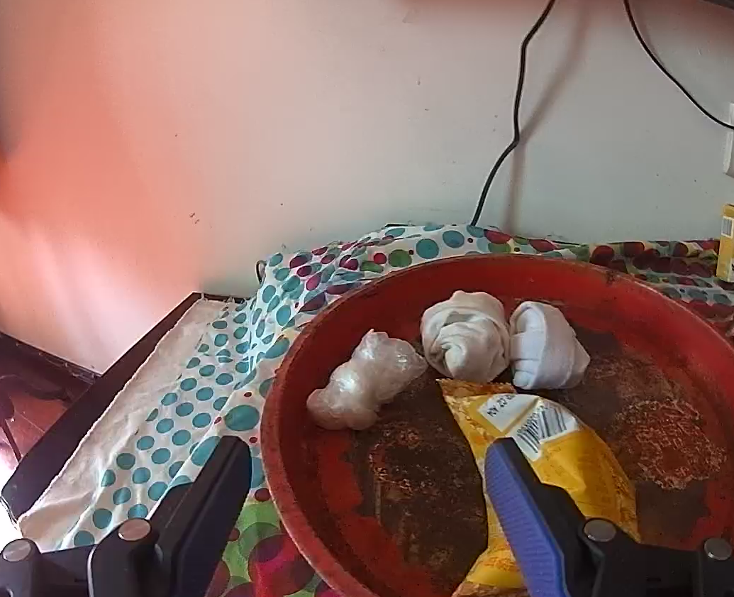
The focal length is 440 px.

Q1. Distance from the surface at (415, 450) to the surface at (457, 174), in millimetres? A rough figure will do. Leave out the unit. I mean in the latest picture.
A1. 344

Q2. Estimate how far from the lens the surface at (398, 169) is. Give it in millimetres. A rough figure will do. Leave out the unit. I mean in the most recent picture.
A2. 503

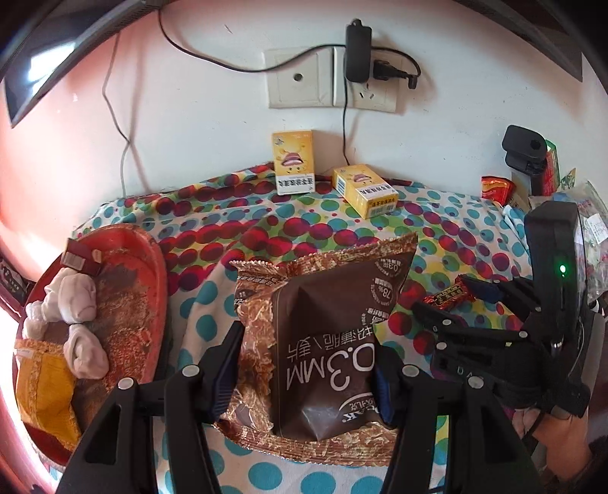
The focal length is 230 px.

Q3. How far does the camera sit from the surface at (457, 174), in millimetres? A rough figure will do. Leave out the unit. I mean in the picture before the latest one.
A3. 482

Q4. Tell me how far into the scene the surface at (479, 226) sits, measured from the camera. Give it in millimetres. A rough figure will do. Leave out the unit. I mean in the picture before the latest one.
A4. 468

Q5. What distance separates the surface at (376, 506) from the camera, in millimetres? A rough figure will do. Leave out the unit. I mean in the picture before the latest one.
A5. 207

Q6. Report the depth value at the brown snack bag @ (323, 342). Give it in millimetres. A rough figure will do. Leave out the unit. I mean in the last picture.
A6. 86

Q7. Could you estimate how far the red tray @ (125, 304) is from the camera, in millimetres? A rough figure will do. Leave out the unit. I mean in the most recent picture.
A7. 206

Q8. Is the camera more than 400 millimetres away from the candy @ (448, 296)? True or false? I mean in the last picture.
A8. False.

